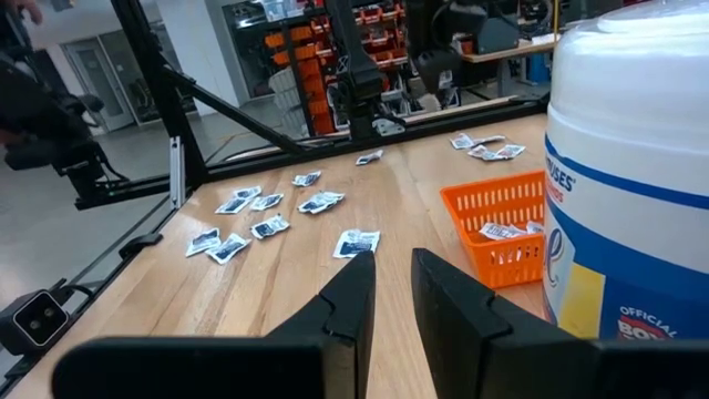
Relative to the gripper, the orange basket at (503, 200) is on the right.
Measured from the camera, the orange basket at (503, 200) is 374 mm away.
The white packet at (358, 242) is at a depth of 422 mm.
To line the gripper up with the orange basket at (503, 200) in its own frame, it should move 145 mm to the right and 74 mm down.
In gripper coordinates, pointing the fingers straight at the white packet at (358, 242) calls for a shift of 6 mm to the left and 137 mm down.
